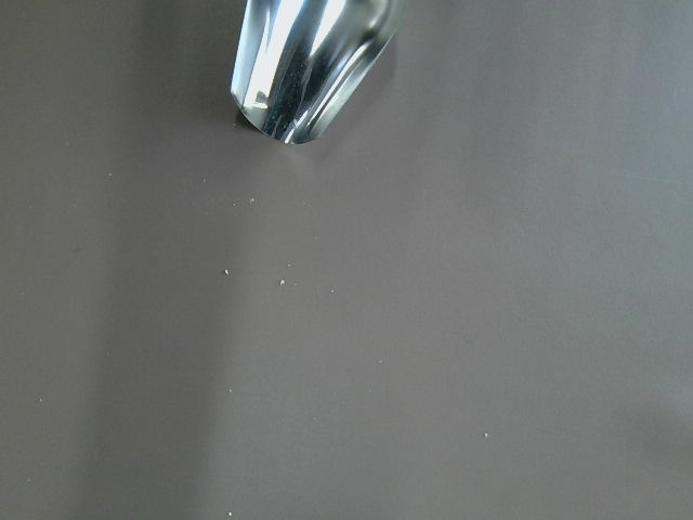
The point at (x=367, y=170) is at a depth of 36cm.
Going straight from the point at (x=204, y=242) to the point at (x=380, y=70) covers 18cm.
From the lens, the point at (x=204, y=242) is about 36cm away.
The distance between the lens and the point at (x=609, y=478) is 38cm.
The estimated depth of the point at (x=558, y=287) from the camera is 37cm.
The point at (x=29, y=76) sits 35cm from the camera.
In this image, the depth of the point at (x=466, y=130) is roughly 36cm.
